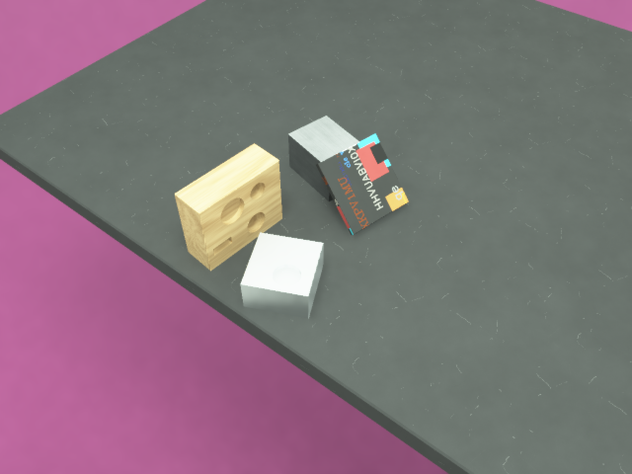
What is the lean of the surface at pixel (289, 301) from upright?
0 deg.

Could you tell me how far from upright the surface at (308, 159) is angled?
1 deg.

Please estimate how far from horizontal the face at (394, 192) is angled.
42 deg.

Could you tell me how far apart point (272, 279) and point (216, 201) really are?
3.8 inches.

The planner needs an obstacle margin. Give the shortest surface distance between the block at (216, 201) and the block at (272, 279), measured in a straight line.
1.0 inches.

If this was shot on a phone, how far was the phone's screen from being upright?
49 deg.

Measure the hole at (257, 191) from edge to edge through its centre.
0.8 inches.

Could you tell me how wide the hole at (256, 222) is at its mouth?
1.1 inches.

